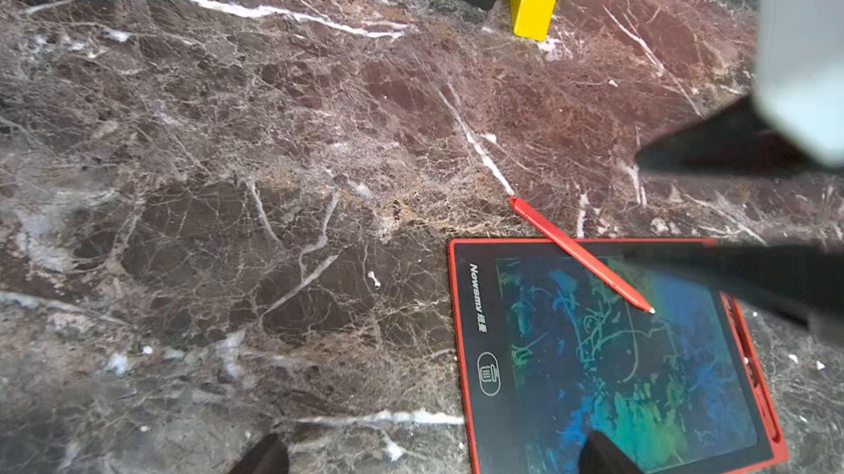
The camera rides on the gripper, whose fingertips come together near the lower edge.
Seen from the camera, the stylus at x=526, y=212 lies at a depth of 9.5 in.
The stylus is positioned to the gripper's right.
